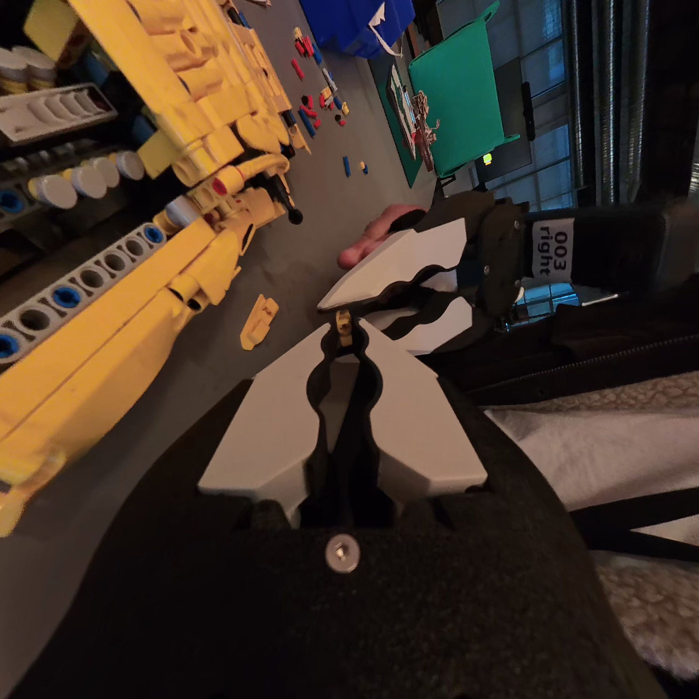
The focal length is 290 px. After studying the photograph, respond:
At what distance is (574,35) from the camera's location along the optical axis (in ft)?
13.869

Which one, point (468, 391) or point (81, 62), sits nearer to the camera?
point (81, 62)

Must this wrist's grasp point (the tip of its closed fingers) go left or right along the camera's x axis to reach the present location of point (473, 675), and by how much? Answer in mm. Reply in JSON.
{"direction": "right", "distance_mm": 16}

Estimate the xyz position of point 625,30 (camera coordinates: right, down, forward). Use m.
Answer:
(3.369, -3.893, 3.578)

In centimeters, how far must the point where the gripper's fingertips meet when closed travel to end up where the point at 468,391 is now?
21.5

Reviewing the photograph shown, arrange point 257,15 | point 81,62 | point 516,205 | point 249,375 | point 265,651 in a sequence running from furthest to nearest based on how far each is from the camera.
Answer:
point 257,15
point 516,205
point 249,375
point 81,62
point 265,651

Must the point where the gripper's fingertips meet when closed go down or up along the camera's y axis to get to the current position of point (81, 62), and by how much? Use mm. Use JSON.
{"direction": "up", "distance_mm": 70}

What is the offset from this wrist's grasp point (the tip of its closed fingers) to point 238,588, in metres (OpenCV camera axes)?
(-0.017, 0.052, -0.107)

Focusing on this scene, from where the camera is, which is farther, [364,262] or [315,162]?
[315,162]

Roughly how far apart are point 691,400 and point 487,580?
26.7cm

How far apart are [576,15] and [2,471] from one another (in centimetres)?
700.7

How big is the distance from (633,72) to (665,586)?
600.3 centimetres

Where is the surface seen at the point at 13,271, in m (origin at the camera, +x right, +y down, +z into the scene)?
(-0.095, -0.022, 0.083)

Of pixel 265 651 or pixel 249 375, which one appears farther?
pixel 249 375

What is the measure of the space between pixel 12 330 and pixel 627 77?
6.212 metres

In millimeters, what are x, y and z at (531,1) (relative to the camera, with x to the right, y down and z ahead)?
(2731, -5223, 4404)

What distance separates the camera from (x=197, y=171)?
0.089 m

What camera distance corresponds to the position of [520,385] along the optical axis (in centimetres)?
27.0

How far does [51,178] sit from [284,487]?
3.79 inches

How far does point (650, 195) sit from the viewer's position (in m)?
3.856

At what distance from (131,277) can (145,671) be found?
8.1cm

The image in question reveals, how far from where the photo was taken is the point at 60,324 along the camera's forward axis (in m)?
0.068

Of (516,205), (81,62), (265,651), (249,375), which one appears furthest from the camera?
(516,205)

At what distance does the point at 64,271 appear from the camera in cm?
9.6

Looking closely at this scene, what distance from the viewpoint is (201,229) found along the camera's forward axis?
10.2cm

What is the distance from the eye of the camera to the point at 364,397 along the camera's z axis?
25.8cm

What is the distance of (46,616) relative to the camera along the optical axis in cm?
8.6
